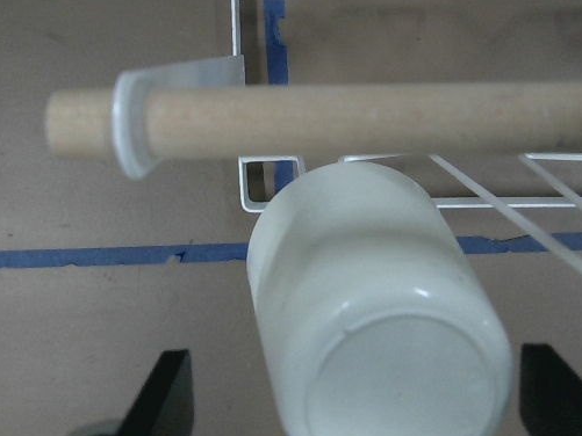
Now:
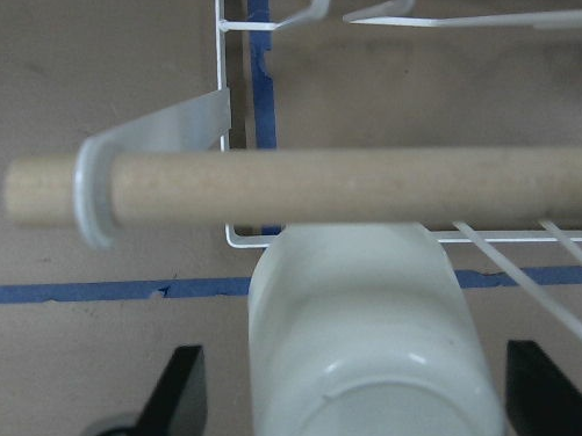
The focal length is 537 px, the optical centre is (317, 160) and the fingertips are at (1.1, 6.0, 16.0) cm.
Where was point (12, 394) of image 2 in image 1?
[33, 357]
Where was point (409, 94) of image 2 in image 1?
[421, 61]
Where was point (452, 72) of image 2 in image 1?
[464, 39]
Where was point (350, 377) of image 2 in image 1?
[367, 311]
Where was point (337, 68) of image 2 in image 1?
[350, 35]
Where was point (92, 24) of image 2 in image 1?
out of view
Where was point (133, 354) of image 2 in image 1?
[150, 317]
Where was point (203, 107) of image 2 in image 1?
[220, 69]
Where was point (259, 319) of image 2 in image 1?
[267, 270]
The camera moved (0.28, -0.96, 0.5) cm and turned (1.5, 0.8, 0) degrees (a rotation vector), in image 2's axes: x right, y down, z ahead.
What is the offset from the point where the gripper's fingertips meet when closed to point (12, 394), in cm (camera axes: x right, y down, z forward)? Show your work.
Same point in image 1: (33, 357)
Lens distortion: small, but the shift is too small to rely on once the turn is undone
Depth by eye ≈ 28.8 cm
Right of the camera = (x - centre x) · depth / focal length = (12 - 317) · 28.8 / 537 = -16.4 cm
Down from the camera = (y - centre y) · depth / focal length = (394 - 160) · 28.8 / 537 = 12.5 cm
Offset = (right, down, depth) - fingertips = (-16.4, 12.5, 28.8) - (1.1, 6.0, 16.0) = (-17.5, 6.5, 12.8) cm
Between the fingers? no
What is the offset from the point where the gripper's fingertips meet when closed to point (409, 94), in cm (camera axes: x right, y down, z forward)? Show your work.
Same point in image 1: (421, 61)
Lens distortion: small
Without the rotation = (421, 61) rotated by (-1.5, -0.8, 0) degrees = (413, 76)
Parallax in y = 76 - 94 = -18 px
Pixels from centre = 76 - 160 = -84 px
Depth = (focal length · move down - pixels from centre · move ahead) / parallax = (537 · (-0.96) - (-84) · 0.5) / (-18) = (-515.52 - (-42)) / (-18) = -473.52 / (-18) = 26.3 cm
Right of the camera = (x - centre x) · depth / focal length = (409 - 317) · 26.3 / 537 = 4.5 cm
Down from the camera = (y - centre y) · depth / focal length = (94 - 160) · 26.3 / 537 = -3.2 cm
Offset = (right, down, depth) - fingertips = (4.5, -3.2, 26.3) - (1.1, 6.0, 16.0) = (3.4, -9.2, 10.3) cm
Between the fingers? no
